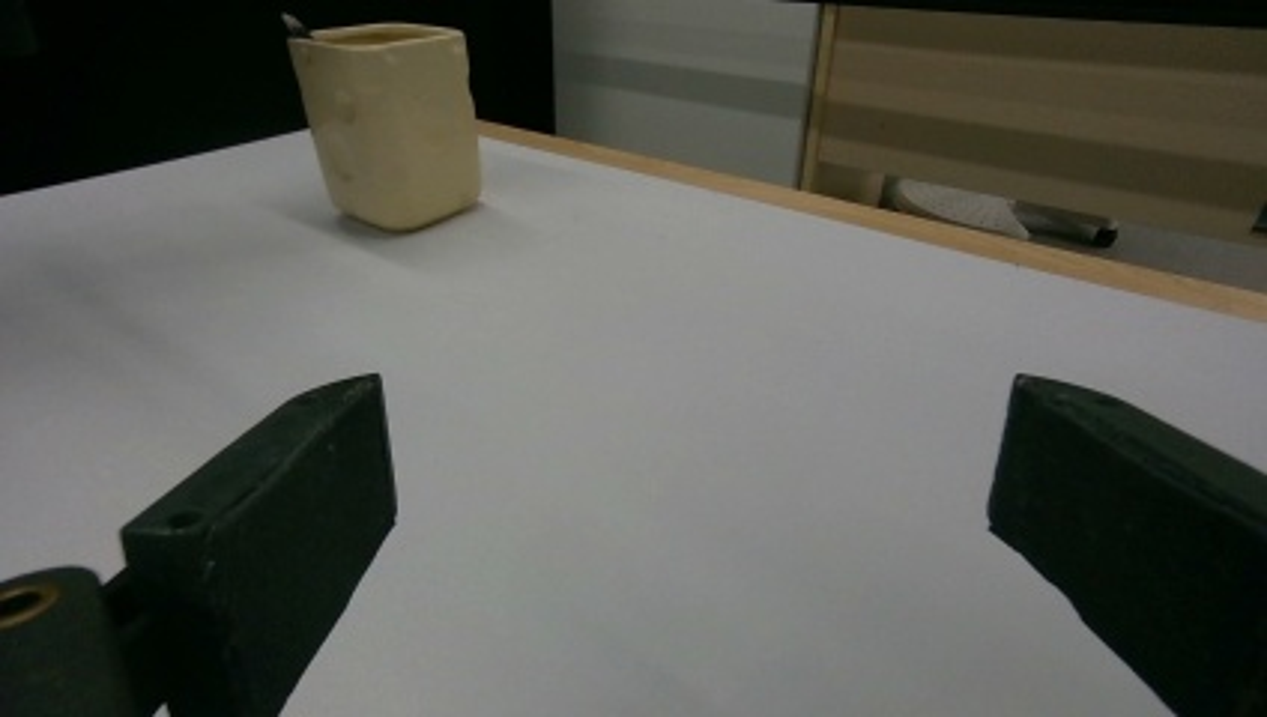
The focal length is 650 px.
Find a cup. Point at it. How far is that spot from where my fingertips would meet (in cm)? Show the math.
Where the fingertips would meet: pixel (683, 395), depth ≈ 11.2 cm
Cup: pixel (389, 109), depth ≈ 36.5 cm
Ahead = object depth - fingertip depth = 36.5 - 11.2 = 25.3 cm
Right of the fingertips ≈ -14.5 cm
Down from the fingertips ≈ -14.7 cm
Straight-line distance = √(ahead² + right² + down²) = √(25.3² + (-14.5)² + (-14.7)²) = 32.7 cm
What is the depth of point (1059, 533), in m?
0.082
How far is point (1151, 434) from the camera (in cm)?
7.4
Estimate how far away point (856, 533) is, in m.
0.208
